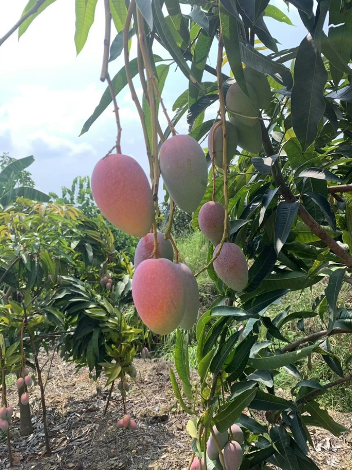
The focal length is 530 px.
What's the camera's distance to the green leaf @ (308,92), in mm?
817 millimeters.

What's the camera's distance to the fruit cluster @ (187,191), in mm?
730 millimeters.

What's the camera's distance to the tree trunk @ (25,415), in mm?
3054 millimeters.

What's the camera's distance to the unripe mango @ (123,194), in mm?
696 millimeters.

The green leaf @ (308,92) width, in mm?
48 millimeters.

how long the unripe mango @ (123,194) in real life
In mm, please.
116 millimeters.

